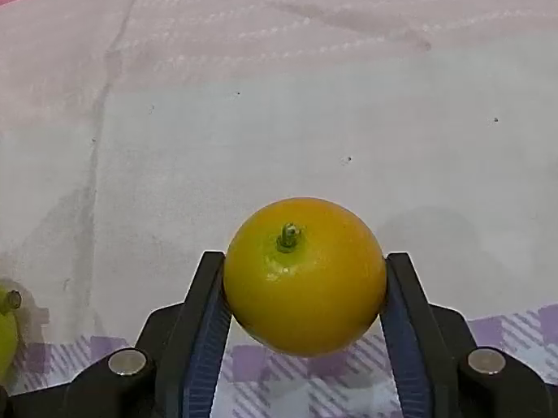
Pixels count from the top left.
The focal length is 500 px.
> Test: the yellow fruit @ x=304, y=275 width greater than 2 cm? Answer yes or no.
yes
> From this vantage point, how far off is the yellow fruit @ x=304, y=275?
around 0.094 m
